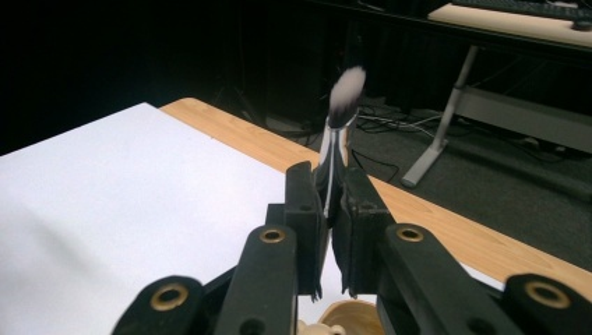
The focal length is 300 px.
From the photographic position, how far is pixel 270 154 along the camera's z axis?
514 mm

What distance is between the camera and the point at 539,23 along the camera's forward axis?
3.093 ft

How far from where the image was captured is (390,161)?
1626mm

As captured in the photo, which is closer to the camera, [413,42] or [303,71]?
[303,71]

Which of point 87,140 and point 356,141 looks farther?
point 356,141

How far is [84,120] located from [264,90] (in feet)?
2.742

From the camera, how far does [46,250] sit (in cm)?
32.8

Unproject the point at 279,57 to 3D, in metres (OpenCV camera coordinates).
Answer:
(-0.078, -0.550, 1.524)

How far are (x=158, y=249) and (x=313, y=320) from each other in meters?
0.185

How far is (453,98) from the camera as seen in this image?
56.70 inches

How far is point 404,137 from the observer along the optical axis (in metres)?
1.820

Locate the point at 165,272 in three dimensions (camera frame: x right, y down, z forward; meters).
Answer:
(-0.135, 0.110, 0.314)

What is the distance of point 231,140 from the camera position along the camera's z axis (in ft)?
1.782

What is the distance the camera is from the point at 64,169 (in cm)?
43.3

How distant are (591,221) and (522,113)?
55.6cm

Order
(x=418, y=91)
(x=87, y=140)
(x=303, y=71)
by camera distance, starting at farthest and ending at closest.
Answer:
(x=418, y=91) > (x=303, y=71) > (x=87, y=140)

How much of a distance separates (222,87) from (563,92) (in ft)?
5.424

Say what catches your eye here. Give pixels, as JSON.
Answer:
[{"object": "small brush", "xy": [338, 131]}]
